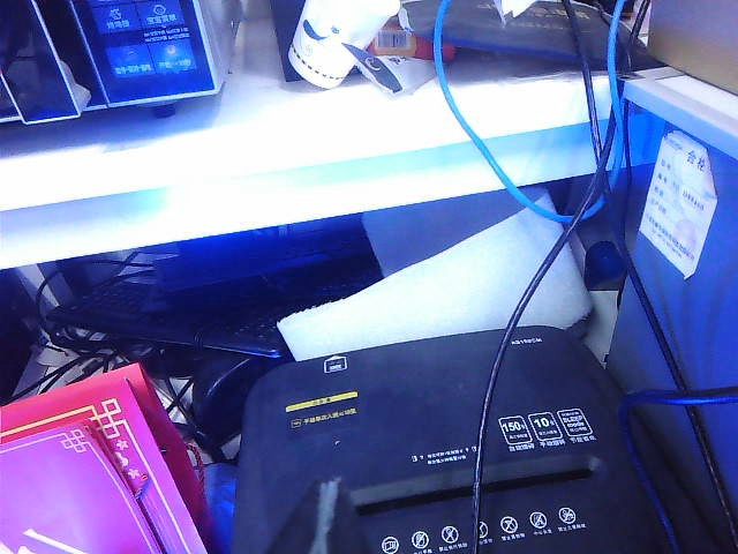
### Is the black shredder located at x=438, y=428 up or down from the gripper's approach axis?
down

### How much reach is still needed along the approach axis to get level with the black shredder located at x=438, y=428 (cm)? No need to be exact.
24 cm

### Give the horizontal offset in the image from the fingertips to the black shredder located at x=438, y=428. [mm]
right 56 mm

